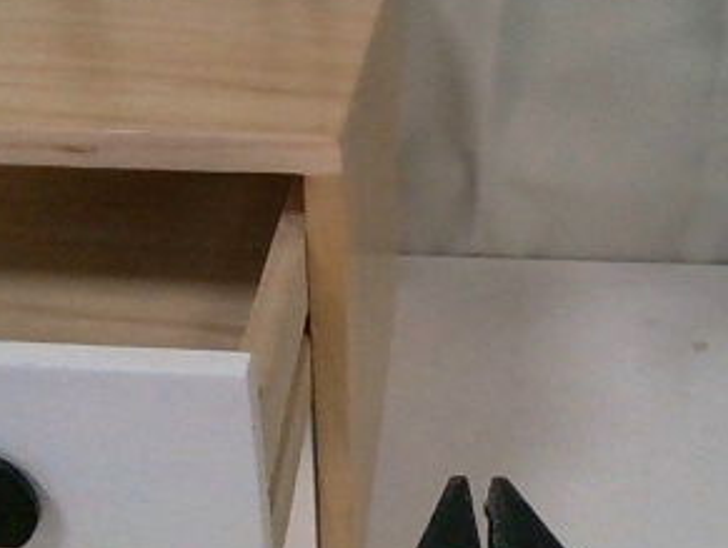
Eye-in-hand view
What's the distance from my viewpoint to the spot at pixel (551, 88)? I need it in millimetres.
574 millimetres.

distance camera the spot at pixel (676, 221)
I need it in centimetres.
Close to 61.9 centimetres.

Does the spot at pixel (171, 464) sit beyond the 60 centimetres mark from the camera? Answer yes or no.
no

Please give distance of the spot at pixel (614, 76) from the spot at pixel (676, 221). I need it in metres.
I'd say 0.108 metres.

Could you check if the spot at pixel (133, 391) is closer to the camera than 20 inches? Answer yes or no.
yes

